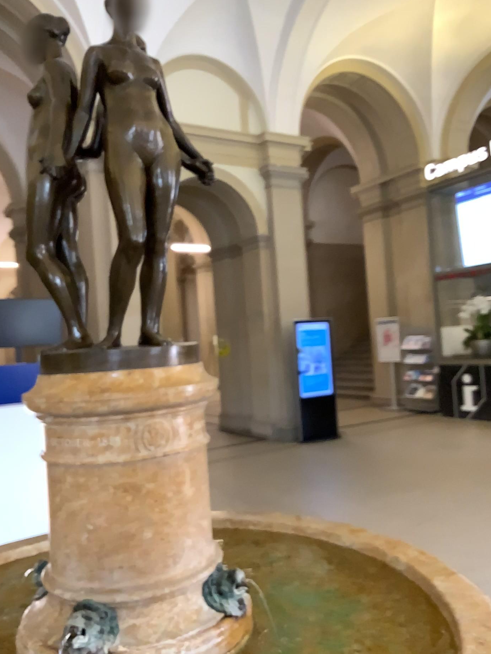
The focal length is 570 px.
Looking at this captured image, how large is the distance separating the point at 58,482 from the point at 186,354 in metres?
0.46

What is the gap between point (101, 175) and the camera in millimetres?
1490

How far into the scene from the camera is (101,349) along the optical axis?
1480 mm

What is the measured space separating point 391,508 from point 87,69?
4.25m

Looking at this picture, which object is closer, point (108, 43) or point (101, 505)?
point (101, 505)

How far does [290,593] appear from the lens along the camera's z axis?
6.37ft

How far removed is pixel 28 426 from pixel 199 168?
352 centimetres

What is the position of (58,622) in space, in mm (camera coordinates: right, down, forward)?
(-474, 750, 1457)

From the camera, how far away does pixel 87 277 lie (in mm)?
1626

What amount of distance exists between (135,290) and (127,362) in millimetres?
205

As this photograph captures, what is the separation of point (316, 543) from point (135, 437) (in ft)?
3.75

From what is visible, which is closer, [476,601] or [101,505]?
[101,505]

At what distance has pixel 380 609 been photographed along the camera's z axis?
1.78 metres

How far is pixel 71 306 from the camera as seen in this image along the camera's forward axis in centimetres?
159

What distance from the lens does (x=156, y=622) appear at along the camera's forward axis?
1.41m

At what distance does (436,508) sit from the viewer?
15.5 ft

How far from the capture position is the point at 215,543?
1645 mm

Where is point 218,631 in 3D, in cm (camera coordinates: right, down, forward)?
(-7, 77, 145)

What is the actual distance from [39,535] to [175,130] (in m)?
1.83

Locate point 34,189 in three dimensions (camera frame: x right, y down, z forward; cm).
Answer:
(-57, -37, 155)
